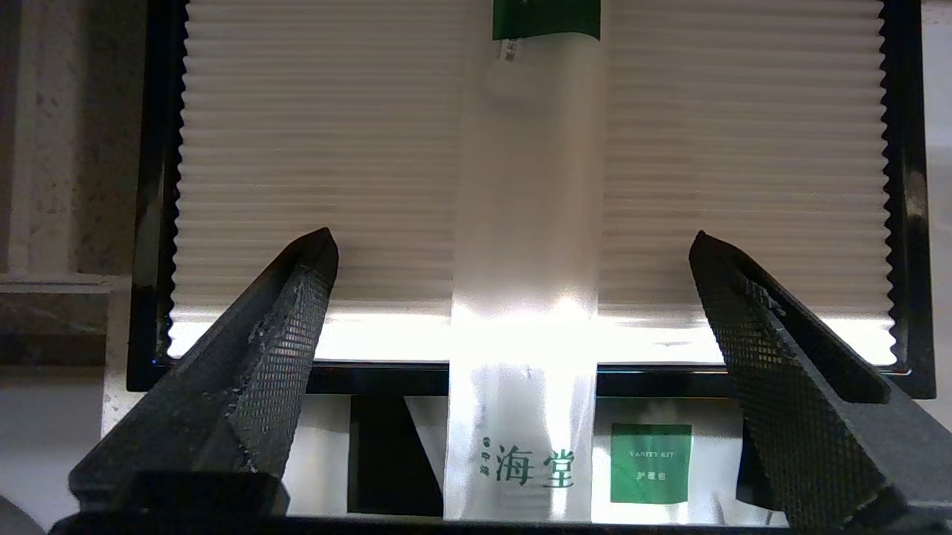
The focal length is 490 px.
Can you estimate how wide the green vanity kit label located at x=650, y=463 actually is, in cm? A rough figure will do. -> Best guess: 3 centimeters.
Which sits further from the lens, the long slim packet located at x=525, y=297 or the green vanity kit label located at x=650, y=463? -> The more distant is the green vanity kit label.
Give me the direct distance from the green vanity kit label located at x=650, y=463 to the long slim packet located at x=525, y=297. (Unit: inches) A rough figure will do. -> That's roughly 4 inches.
